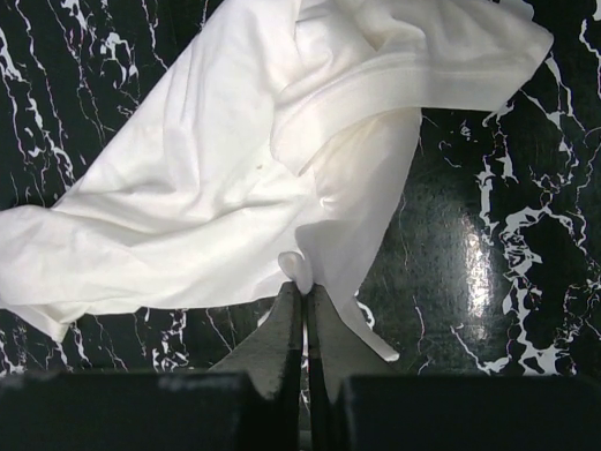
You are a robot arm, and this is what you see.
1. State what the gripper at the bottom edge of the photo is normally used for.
It is normally used for grasping and moving objects.
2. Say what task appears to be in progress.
The gripper seems to be picking up or rearranging a piece of white fabric, perhaps to fold or straighten it.
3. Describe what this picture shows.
A dark gripper is at a crumpled white cloth, possibly a garment, lying on a glossy black surface with white marble-like veins.
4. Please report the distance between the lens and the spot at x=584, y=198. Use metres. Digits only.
0.301
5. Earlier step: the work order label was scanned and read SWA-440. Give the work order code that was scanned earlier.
The scanned work order code was SWA-440.
